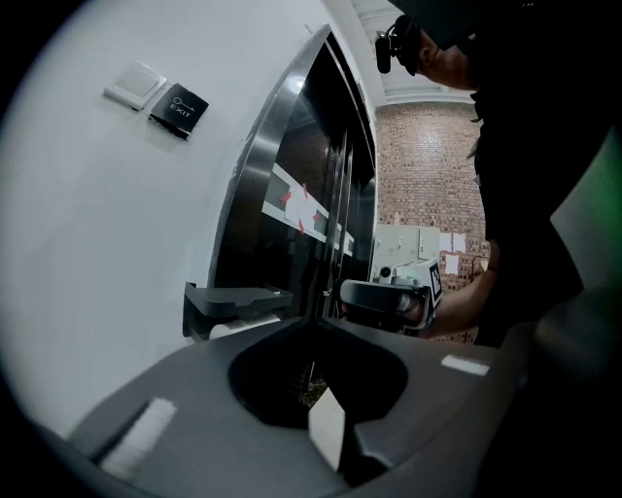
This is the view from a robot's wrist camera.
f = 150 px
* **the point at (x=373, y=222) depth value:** 1.203 metres
